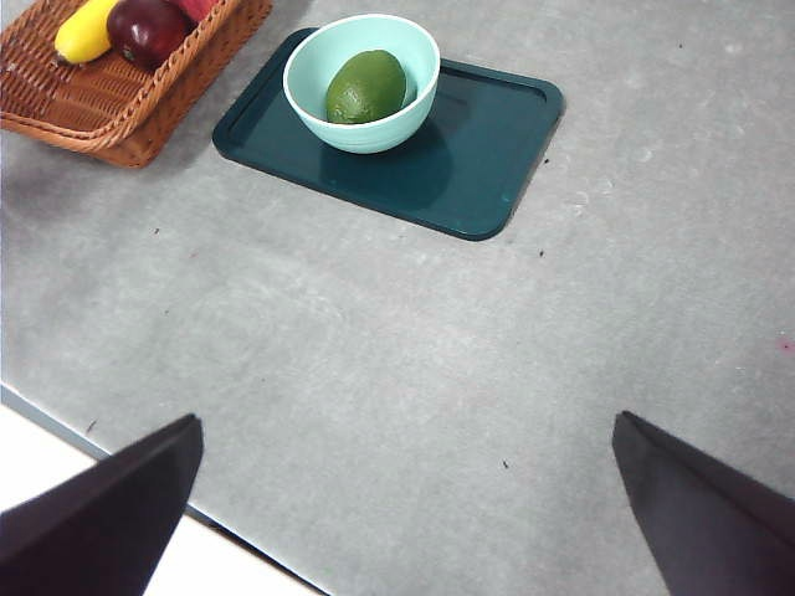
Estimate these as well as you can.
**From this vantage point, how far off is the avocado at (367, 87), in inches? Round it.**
16 inches

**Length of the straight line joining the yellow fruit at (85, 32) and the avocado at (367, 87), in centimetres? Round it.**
29 centimetres

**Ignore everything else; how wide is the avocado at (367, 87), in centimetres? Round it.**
6 centimetres

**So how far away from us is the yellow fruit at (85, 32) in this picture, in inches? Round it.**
20 inches

